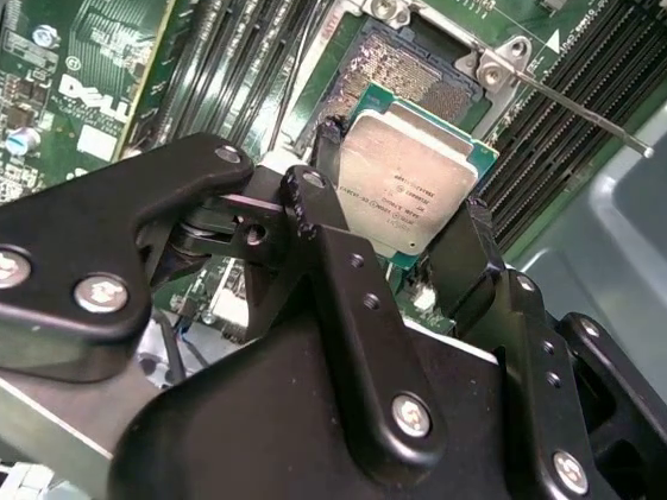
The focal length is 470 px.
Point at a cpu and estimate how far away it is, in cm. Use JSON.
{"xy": [406, 182], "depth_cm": 14.4}
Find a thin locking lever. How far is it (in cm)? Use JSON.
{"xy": [579, 111], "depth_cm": 13.4}
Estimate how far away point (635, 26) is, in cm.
16.4
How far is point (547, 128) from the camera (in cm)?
18.4
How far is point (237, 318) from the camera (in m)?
0.167
